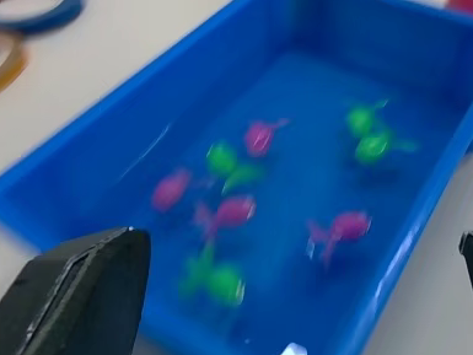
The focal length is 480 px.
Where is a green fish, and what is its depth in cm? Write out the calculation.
Position in the image: (220, 280)
Edges: (187, 267), (243, 280)
Apparent size = √((243 − 187)² + (280 − 267)²) = 57 px
Actual size ≈ 3.3 cm
Depth = focal length × actual size ÷ apparent size = 480 × 3.3 ÷ 57 = 27.8 cm
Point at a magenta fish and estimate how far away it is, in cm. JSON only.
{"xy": [351, 225], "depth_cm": 28.3}
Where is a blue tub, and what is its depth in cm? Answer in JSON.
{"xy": [308, 47], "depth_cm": 38.8}
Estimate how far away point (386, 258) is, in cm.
20.6
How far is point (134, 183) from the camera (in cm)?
29.4
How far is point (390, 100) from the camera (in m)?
0.361
